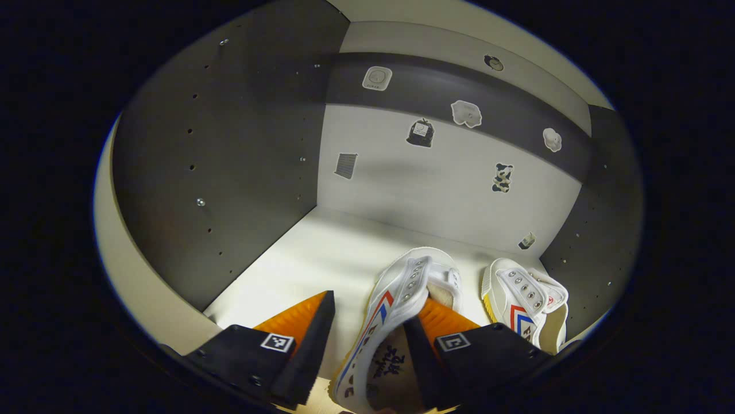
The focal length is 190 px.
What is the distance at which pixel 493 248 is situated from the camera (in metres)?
0.283

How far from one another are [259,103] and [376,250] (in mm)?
239

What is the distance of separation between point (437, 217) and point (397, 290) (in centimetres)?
19.9

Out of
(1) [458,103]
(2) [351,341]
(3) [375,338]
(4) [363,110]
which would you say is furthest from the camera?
(4) [363,110]

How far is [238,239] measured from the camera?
151mm

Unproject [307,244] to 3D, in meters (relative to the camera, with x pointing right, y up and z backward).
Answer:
(-0.077, -0.050, -0.230)

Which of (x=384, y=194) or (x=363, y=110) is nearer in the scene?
(x=363, y=110)

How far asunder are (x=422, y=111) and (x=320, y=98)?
0.143 m

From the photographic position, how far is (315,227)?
269 mm

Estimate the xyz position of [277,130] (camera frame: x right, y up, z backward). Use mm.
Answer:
(-94, 97, -162)

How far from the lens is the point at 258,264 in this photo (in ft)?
0.582

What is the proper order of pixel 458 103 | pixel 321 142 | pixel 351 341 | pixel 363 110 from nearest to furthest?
pixel 351 341
pixel 458 103
pixel 363 110
pixel 321 142

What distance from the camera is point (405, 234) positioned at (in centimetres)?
29.2

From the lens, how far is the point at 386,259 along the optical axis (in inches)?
8.93

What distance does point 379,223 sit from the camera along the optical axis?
0.312 metres

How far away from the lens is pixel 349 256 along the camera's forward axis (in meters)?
0.223

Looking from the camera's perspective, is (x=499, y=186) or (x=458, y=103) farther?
(x=499, y=186)

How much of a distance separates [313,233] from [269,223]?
7.0 centimetres

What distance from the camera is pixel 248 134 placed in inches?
4.98

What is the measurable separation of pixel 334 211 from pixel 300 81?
9.59 inches

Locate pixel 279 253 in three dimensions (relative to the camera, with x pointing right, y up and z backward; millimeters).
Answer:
(-107, -60, -204)

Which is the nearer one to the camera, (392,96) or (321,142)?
(392,96)

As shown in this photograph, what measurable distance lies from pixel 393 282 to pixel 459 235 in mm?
213
